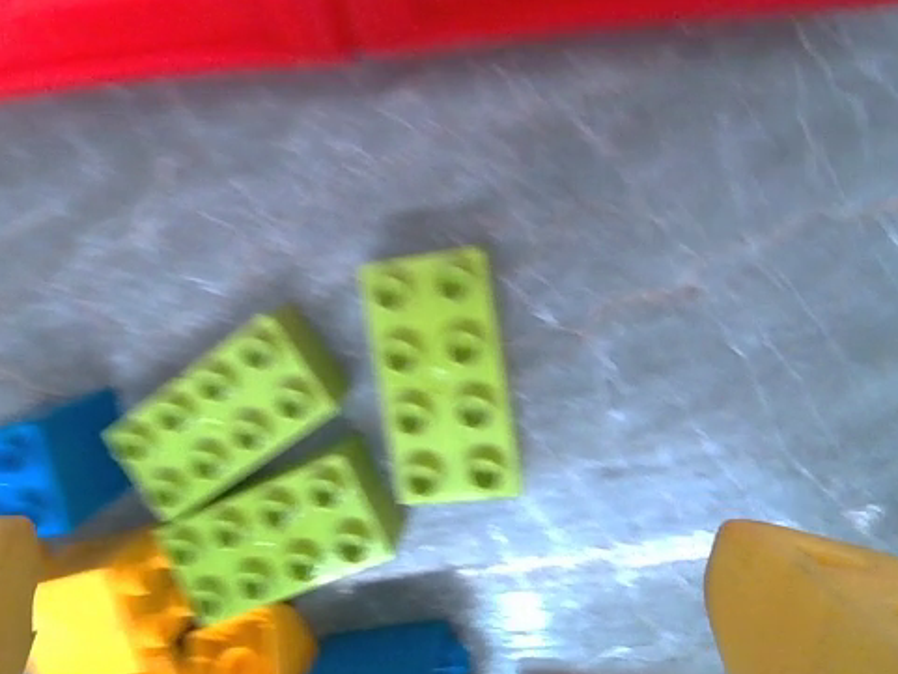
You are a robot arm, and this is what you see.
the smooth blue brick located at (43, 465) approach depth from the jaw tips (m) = 0.084
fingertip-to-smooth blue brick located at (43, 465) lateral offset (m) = 0.088 to the left
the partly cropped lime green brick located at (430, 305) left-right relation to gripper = right
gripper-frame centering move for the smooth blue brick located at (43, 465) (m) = 0.088 to the left, then 0.056 down
